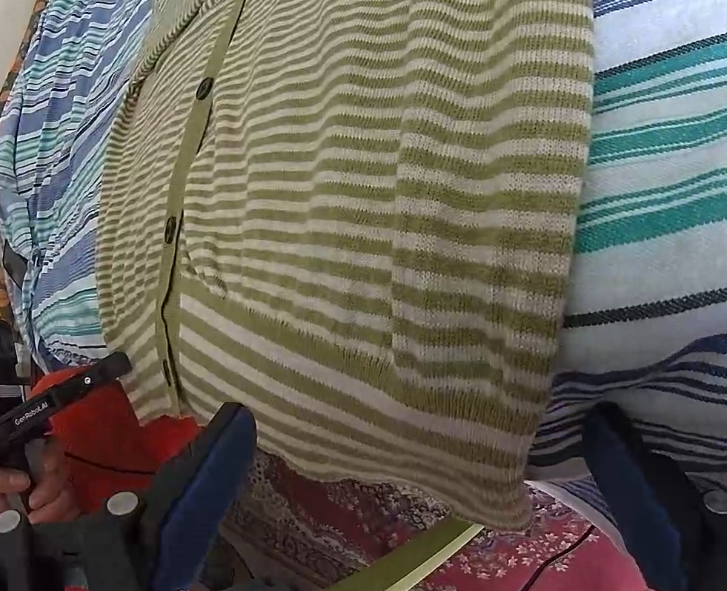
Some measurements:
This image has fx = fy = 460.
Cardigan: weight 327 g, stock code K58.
Is the cardigan seen at (379,130) out past 70 mm from the camera? Answer yes or no.
=> Yes
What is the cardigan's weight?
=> 327 g
Can you tell how far the surface at (231,139) is from the camera? Answer in a sentence.
=> In this image, the depth of the surface at (231,139) is roughly 197 mm.
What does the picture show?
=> A green and cream striped cardigan lies on striped fabric, with gripper jaws in the foreground and a patterned rug below.
Measure the straight-line distance from the patterned rug seen at (446,582) to the cardigan seen at (379,130). Answer in a sentence.
=> The actual distance between the patterned rug seen at (446,582) and the cardigan seen at (379,130) is close to 717 mm.
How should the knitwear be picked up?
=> Gently, without snagging or stretching it.
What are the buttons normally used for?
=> They fasten the front of the garment closed.
Can you tell how far the patterned rug seen at (446,582) is from the camera? Answer in a sentence.
=> The distance from the camera to the patterned rug seen at (446,582) is 619 mm.
